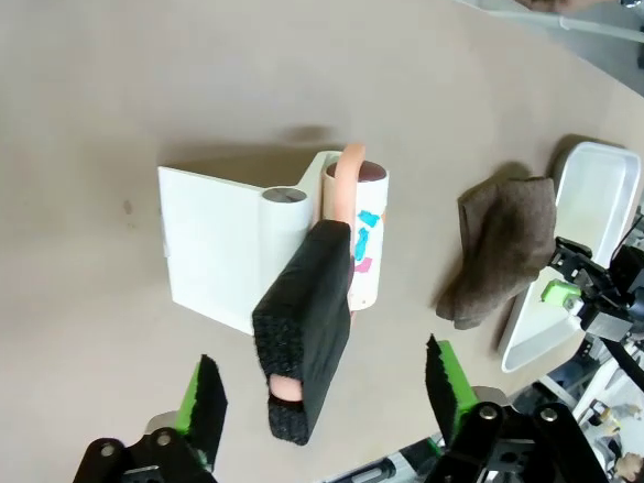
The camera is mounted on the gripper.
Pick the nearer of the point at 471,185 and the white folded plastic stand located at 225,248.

the white folded plastic stand located at 225,248

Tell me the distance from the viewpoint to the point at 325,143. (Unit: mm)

283mm

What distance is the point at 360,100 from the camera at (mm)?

280mm

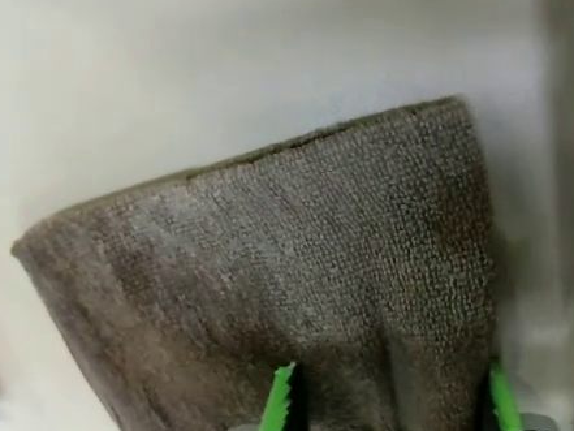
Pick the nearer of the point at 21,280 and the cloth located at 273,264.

the cloth located at 273,264

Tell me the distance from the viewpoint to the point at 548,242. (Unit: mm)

119mm

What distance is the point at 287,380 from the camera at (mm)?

130mm

